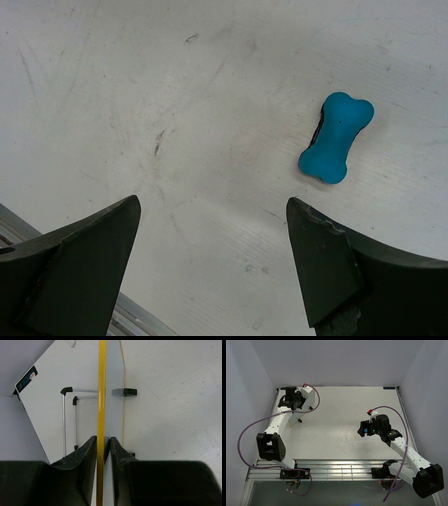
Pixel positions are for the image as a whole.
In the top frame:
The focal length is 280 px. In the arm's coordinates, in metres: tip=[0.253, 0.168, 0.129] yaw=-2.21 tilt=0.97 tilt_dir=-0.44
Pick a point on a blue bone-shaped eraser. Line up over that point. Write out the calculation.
Blue bone-shaped eraser: pixel (336, 137)
Where the gripper would land: (249, 196)
Gap right in the picture ≈ 0.074 m
Gap up in the picture ≈ 0.049 m
Picture right, in the arm's axes = (cos(yaw), sin(yaw)) = (cos(-2.21), sin(-2.21)) = (-0.597, -0.803)
Picture up, in the arm's axes = (-sin(yaw), cos(yaw)) = (0.803, -0.597)
Move = gap right × picture right + gap up × picture up = 0.074 × (-0.597, -0.803) + 0.049 × (0.803, -0.597) = (-0.005, -0.089) m
Target = tip + move = (0.253, 0.168) + (-0.005, -0.089) = (0.248, 0.079) m
Distance to move = √((-0.005)² + (-0.089)²) = 0.089 m
Lined up before the move (within 0.02 m)? 0.089 ≥ 0.02, so no
